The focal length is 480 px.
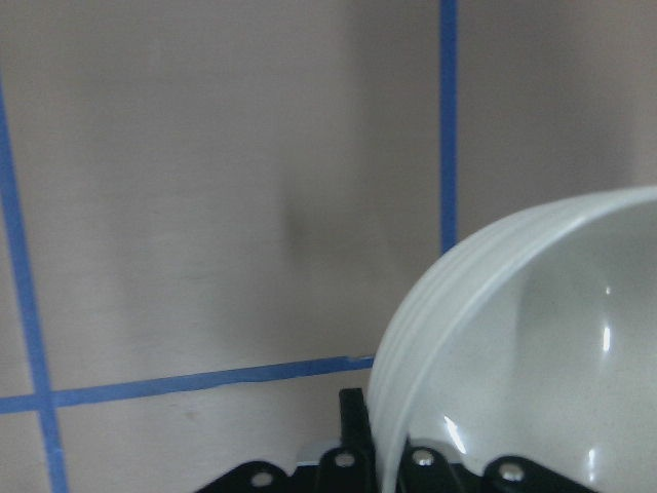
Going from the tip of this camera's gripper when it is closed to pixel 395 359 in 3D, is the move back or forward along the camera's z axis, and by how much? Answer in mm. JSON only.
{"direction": "back", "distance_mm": 23}

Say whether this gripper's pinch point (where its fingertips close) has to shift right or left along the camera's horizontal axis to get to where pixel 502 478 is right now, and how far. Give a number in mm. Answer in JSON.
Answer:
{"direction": "right", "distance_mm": 25}

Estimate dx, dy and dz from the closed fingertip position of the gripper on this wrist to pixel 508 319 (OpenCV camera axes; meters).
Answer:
(0.059, -0.029, 0.031)

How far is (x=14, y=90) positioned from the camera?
0.800 feet

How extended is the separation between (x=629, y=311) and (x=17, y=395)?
313 millimetres

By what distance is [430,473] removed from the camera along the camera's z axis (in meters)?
0.11

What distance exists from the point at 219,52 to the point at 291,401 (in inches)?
7.97

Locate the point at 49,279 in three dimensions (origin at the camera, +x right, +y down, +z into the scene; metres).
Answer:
(-0.155, 0.017, 0.261)

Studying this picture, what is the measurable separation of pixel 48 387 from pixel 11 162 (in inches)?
4.99

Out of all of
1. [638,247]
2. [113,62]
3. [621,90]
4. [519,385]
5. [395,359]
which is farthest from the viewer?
[621,90]

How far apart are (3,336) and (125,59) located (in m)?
0.17

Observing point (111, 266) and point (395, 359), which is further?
point (111, 266)

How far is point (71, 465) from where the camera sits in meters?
0.28

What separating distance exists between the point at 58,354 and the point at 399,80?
0.806 feet

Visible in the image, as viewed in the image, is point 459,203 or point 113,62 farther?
point 459,203

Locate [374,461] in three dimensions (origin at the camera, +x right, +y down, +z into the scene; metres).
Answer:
(0.011, 0.056, 0.124)

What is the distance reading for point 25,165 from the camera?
25.1cm

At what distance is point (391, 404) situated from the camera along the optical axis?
0.13m

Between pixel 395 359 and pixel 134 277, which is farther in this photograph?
pixel 134 277

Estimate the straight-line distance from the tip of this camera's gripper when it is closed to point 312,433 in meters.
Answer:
0.15

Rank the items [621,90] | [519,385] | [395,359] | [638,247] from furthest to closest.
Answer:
[621,90] → [519,385] → [638,247] → [395,359]

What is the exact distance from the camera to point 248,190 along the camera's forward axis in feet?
0.87

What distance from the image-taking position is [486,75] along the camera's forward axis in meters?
0.27

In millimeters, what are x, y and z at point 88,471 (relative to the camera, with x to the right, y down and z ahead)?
(-145, 133, 283)

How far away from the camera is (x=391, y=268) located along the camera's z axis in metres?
0.28

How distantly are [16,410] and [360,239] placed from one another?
8.67 inches

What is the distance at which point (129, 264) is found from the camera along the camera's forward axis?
0.869ft
